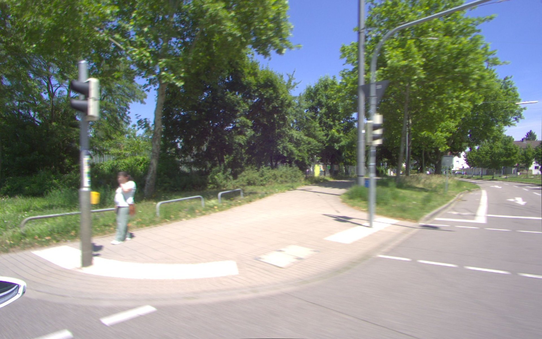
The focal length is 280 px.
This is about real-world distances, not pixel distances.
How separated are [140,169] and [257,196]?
1127 cm

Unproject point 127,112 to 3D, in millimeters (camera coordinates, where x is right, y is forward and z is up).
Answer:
(-14784, 28553, 6173)

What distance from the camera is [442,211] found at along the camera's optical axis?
11301 millimetres

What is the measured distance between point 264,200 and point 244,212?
2.93 m

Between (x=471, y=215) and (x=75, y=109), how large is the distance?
86.5 feet

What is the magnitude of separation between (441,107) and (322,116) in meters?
10.9

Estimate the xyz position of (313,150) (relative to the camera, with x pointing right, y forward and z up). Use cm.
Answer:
(357, 2334, 195)

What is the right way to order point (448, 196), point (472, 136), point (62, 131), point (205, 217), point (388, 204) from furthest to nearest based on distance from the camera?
point (472, 136)
point (62, 131)
point (448, 196)
point (388, 204)
point (205, 217)

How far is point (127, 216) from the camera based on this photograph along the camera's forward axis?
595cm

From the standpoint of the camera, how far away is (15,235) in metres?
5.68

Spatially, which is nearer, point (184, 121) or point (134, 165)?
point (184, 121)

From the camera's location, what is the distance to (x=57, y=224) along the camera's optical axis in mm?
6244

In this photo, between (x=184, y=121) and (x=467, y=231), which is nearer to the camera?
(x=467, y=231)

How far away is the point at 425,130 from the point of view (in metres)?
28.1

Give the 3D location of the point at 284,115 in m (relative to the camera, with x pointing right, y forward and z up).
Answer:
(1.09, 23.21, 4.72)

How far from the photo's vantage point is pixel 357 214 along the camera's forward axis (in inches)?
382

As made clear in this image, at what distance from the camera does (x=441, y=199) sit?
47.3 feet

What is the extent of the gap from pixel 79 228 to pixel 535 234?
1121 centimetres

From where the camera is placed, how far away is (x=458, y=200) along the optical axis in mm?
16607

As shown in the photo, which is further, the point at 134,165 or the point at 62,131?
the point at 62,131

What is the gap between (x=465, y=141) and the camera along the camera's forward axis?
46969 millimetres

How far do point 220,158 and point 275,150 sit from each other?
14.5 ft

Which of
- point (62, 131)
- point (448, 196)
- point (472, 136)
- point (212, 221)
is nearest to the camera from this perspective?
point (212, 221)
